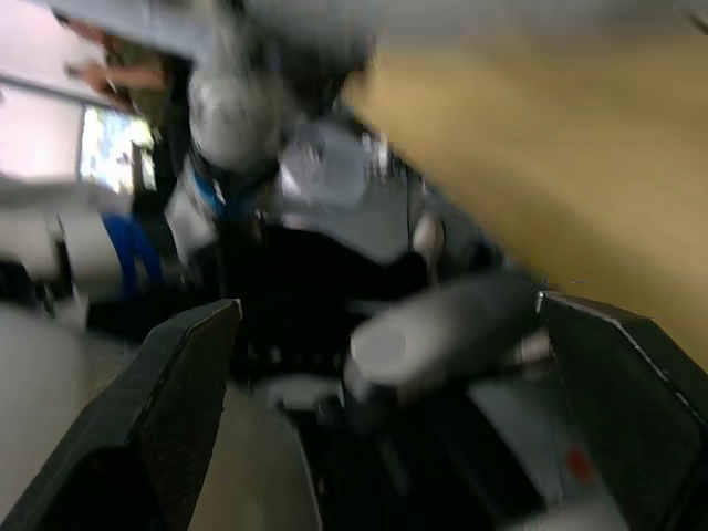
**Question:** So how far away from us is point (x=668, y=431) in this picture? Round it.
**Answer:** Seen from the camera, point (x=668, y=431) lies at a depth of 6 cm.

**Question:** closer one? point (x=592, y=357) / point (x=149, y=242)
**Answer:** Comparing how far point (x=592, y=357) and point (x=149, y=242) are from the camera, the nearer is point (x=592, y=357).

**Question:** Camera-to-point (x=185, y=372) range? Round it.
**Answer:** From the lens, point (x=185, y=372) is about 7 cm away.

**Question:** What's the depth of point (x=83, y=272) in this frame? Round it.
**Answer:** Point (x=83, y=272) lies at roughly 28 cm from the camera.

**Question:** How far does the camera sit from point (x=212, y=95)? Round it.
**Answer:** Seen from the camera, point (x=212, y=95) lies at a depth of 27 cm.

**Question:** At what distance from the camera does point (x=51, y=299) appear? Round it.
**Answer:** Along the camera's viewing axis, point (x=51, y=299) is 28 cm out.

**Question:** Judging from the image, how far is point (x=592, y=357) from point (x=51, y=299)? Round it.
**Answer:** Measured point to point, point (x=592, y=357) and point (x=51, y=299) are 32 cm apart.

